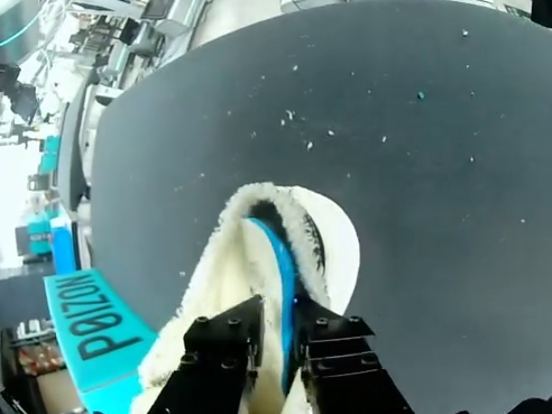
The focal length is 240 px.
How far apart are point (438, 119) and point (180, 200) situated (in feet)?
0.739

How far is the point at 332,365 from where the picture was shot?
0.064 metres

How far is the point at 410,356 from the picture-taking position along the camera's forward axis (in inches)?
4.36

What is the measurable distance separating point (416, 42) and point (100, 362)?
17.41 inches

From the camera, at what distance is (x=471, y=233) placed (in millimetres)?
95

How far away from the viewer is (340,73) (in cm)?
13.2

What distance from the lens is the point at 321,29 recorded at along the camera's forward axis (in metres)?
0.137

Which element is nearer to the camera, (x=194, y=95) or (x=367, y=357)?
(x=367, y=357)

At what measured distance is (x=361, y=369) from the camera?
0.061m

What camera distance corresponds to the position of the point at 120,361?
0.207 meters

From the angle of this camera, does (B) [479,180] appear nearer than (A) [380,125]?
Yes

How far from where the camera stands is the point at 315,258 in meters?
0.102

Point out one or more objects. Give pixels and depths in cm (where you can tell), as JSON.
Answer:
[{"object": "blue insole", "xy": [274, 258], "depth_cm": 10.5}, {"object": "shoe", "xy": [321, 241]}, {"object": "shoebox", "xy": [97, 320], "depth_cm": 27.1}]

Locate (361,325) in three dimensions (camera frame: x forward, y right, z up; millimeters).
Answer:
(80, 33, -46)

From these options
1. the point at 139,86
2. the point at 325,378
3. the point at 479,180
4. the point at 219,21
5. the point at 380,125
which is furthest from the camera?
the point at 219,21

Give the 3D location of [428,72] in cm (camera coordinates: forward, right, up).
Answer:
(10.2, 8.9, 8.0)

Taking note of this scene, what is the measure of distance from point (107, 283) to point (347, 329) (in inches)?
20.76
